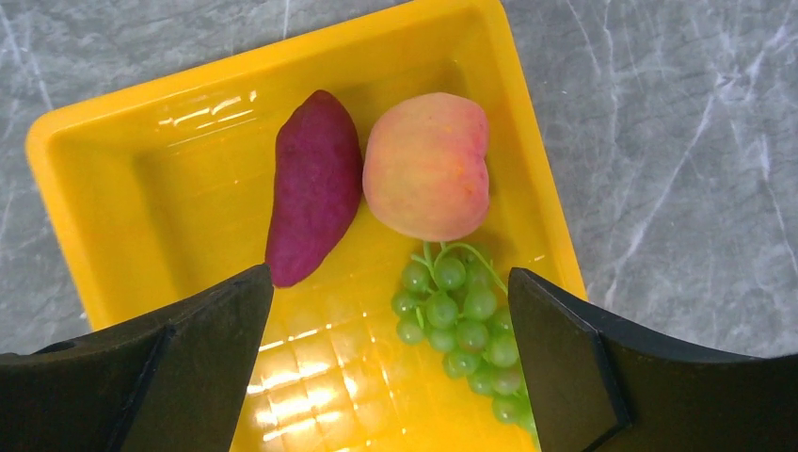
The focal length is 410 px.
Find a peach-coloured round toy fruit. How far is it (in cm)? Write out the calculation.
Position in the image: (424, 171)
Opposite edges: (426, 94), (426, 240)
Size in the image = 240 - 94 = 146 px
Actual size ~ 7.5 cm
Distance = focal length * actual size / size in the image = 410 * 7.5 / 146 = 21.1 cm
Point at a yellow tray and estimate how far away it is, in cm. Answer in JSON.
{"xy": [151, 157], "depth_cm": 25.6}
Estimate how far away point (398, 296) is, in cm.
25.2
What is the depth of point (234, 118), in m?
0.249
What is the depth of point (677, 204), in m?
0.280
